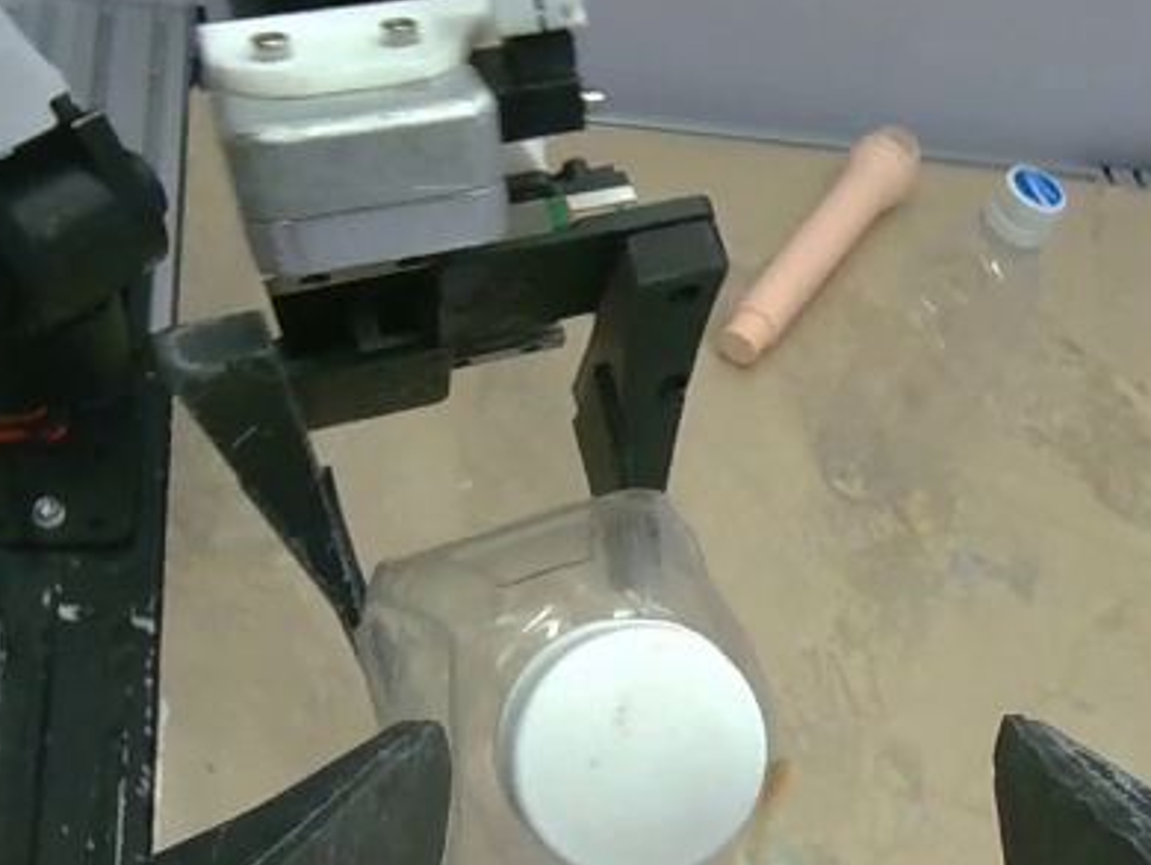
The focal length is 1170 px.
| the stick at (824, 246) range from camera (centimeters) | 72.8 |
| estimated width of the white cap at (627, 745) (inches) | 1.6 |
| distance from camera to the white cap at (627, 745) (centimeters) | 17.1 |
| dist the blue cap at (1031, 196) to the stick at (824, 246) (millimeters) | 233 |
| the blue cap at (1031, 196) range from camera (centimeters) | 51.1 |
